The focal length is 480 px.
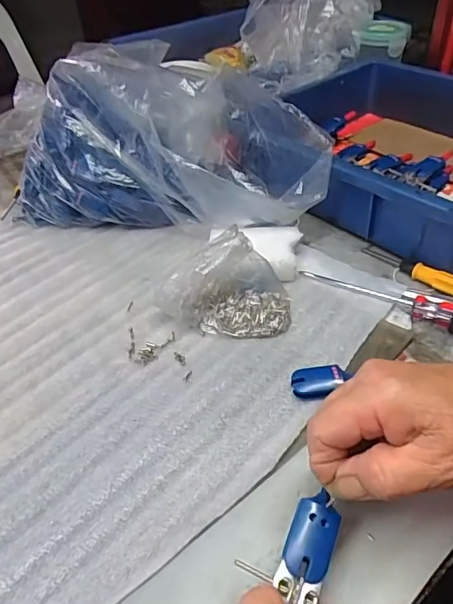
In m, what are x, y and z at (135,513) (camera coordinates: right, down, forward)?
(-0.053, 0.123, 0.277)

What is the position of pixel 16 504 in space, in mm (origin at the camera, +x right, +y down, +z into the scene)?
(-125, 121, 285)

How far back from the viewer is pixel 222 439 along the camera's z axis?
0.311 m

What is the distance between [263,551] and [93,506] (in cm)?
10.3

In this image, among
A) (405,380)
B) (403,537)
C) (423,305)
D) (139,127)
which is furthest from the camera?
(139,127)

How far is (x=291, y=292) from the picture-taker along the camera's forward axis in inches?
16.33

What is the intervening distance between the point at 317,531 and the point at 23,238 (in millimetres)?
413

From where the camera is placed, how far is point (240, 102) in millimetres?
475

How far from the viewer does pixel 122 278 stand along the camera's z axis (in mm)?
440

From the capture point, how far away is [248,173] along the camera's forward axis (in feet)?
1.709

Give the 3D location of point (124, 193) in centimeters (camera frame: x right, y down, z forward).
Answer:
(-10.2, -10.8, 47.3)

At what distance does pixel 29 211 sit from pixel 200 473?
0.357 metres

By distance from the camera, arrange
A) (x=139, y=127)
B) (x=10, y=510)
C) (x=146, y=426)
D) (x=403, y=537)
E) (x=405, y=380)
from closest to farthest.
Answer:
(x=405, y=380)
(x=403, y=537)
(x=10, y=510)
(x=146, y=426)
(x=139, y=127)

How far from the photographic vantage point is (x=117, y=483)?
11.49 inches

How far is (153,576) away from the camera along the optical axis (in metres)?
0.247

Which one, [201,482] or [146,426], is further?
[146,426]

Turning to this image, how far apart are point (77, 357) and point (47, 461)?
89 millimetres

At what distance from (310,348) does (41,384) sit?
0.203m

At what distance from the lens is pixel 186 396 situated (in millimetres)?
337

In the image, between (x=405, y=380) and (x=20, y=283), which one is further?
(x=20, y=283)

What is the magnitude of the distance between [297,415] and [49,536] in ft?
0.545

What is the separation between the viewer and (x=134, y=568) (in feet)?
0.829

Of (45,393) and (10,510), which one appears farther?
(45,393)
